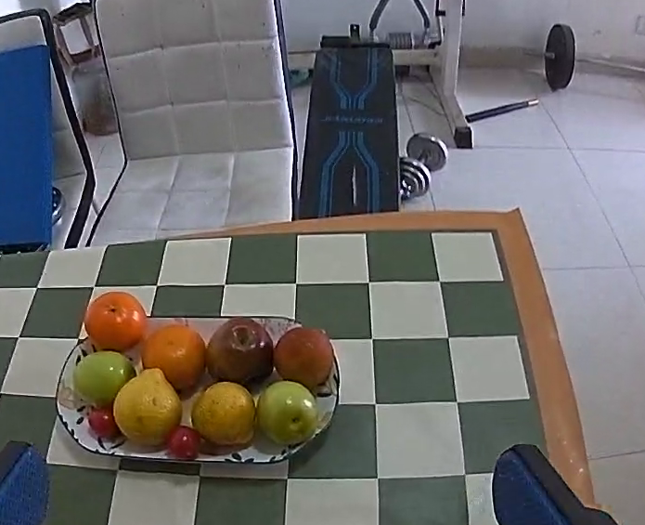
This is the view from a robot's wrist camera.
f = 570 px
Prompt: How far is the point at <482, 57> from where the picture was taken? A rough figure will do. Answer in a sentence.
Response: The range from the camera to the point at <482, 57> is 95 inches.

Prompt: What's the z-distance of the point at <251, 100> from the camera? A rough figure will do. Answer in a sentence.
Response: As far as I can tell, the point at <251, 100> is 48 inches from the camera.

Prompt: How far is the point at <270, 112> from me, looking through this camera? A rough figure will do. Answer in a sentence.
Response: In this image, the depth of the point at <270, 112> is roughly 49 inches.

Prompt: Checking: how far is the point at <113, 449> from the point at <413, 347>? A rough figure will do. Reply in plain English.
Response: Straight-line distance, the point at <113, 449> to the point at <413, 347>: 12 inches.

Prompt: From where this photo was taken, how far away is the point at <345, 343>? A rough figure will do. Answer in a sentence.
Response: The distance between the lens and the point at <345, 343> is 23 inches.

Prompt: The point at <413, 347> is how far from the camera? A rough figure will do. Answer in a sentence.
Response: Along the camera's viewing axis, the point at <413, 347> is 23 inches out.

